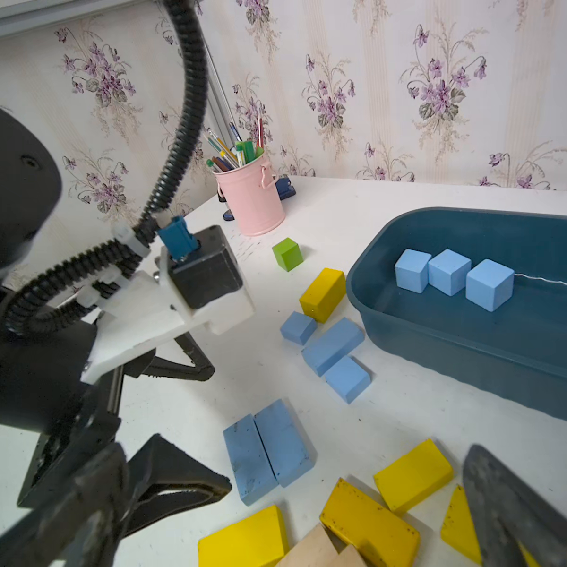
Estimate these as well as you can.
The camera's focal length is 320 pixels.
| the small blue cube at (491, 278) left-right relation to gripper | right |
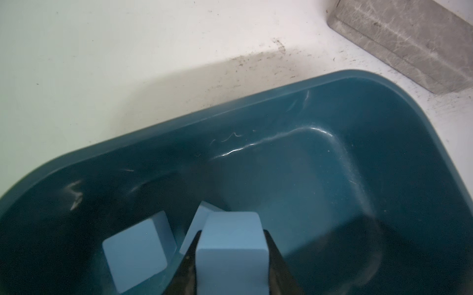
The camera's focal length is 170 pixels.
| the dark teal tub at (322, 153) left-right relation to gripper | right |
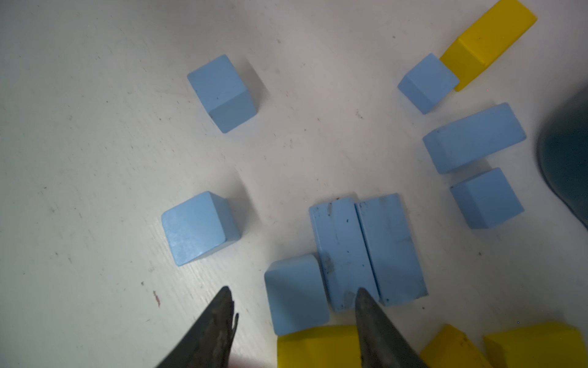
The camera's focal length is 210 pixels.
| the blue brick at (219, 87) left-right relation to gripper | left |
